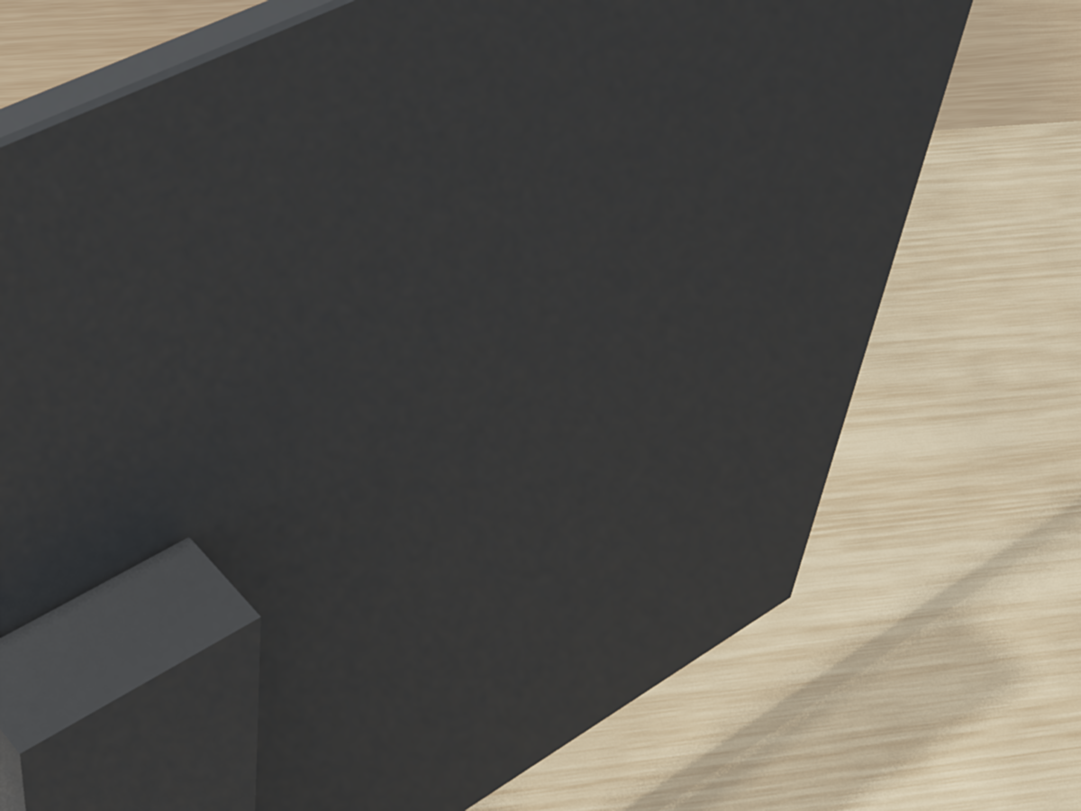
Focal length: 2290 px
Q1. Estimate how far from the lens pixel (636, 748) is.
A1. 30.8 inches

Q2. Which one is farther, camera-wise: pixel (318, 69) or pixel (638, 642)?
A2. pixel (638, 642)

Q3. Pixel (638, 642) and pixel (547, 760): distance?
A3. 5.0 inches

